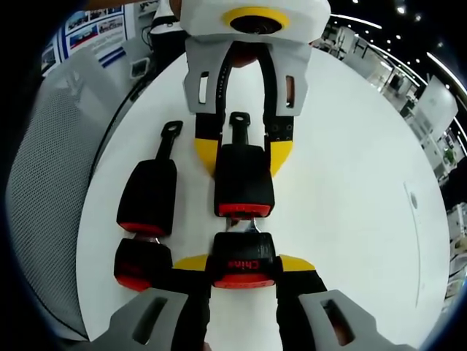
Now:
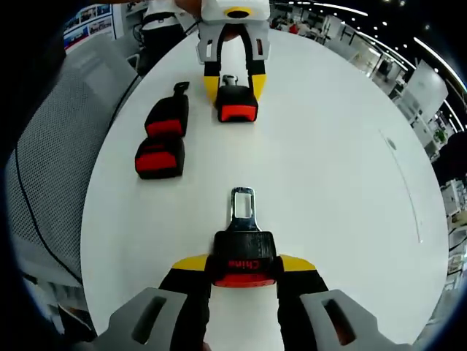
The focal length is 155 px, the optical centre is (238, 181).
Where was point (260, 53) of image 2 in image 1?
[290, 104]
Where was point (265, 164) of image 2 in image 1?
hidden
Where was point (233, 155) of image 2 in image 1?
hidden
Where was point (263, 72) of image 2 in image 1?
[289, 138]
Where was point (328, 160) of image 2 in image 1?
[348, 259]
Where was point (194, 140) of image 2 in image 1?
[183, 239]
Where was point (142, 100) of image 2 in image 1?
[125, 146]
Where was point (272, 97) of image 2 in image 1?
[294, 157]
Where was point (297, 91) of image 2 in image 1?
[325, 142]
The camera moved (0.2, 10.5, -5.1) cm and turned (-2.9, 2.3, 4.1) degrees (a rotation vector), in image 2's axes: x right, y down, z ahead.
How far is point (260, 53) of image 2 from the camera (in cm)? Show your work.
Same point in image 1: (290, 104)
Lens distortion: too large to triangulate
Estimated depth ≈ 16.3 cm
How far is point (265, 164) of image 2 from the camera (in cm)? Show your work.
Same point in image 1: hidden, so can't triangulate
Estimated depth ≈ 17.8 cm
